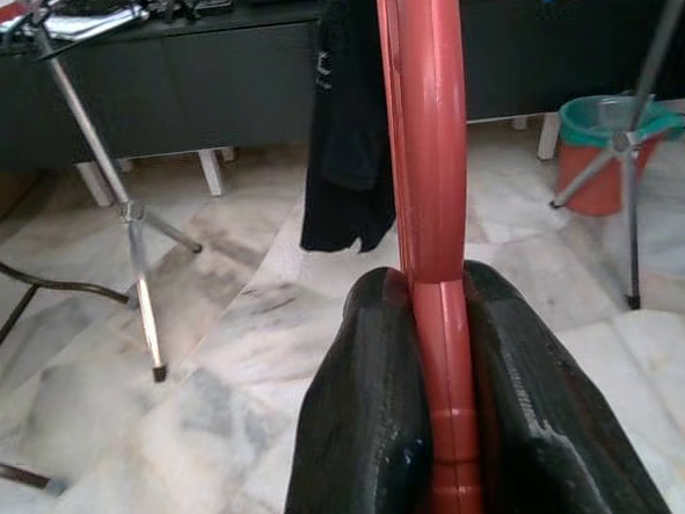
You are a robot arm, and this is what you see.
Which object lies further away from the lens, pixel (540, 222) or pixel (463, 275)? Pixel (540, 222) is more distant.
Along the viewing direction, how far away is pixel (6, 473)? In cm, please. It's roughly 79.9cm from the lens.
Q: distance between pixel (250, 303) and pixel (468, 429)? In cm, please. Roughly 109.5cm in a straight line.
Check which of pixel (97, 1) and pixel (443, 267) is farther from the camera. The farther one is pixel (97, 1).
